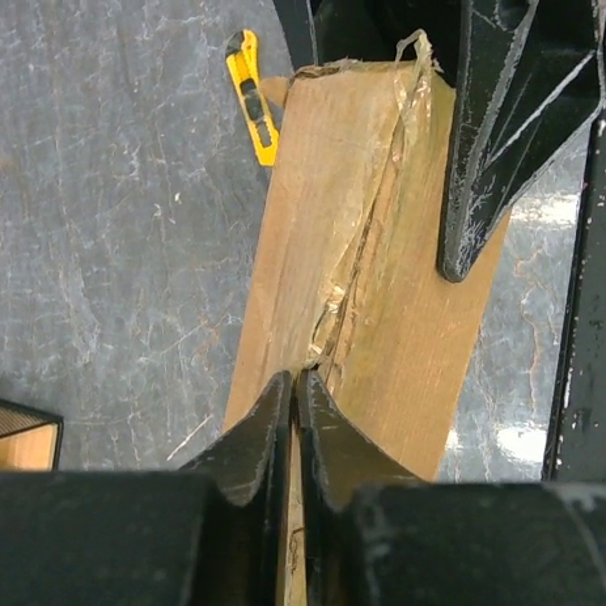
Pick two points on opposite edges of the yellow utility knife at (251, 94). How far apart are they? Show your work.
Real span ≈ 12.8 cm
Edge pixels: (238, 33), (267, 166)
Span in pixels = √((267 - 238)² + (166 - 33)²) = 136 px
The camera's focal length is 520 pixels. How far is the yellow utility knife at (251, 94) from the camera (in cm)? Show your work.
Distance from the camera = focal length × real span / span in pixels = 520 × 12.8 / 136 = 48.9 cm
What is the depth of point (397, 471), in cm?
7.8
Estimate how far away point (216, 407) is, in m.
0.485
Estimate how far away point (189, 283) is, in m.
0.490
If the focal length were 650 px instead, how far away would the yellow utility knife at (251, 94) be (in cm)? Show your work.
Distance from the camera = focal length × real span / span in pixels = 650 × 12.8 / 136 = 61.2 cm
